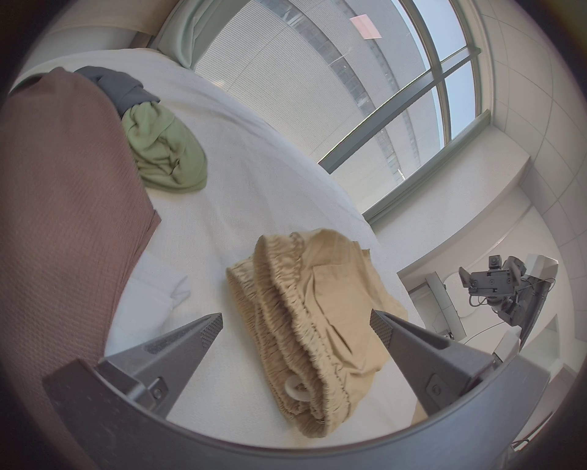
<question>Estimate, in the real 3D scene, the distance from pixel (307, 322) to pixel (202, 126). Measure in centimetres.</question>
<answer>My estimate is 35.7 centimetres.</answer>
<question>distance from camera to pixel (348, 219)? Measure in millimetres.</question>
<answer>It's about 679 millimetres away.</answer>
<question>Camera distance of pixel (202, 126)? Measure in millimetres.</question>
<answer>It's roughly 242 millimetres from the lens.</answer>
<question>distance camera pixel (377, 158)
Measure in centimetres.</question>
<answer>Pixel (377, 158) sits about 147.3 centimetres away.</answer>
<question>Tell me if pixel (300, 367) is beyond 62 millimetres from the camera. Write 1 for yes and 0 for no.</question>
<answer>1</answer>
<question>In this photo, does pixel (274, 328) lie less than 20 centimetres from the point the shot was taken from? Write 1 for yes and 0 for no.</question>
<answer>1</answer>
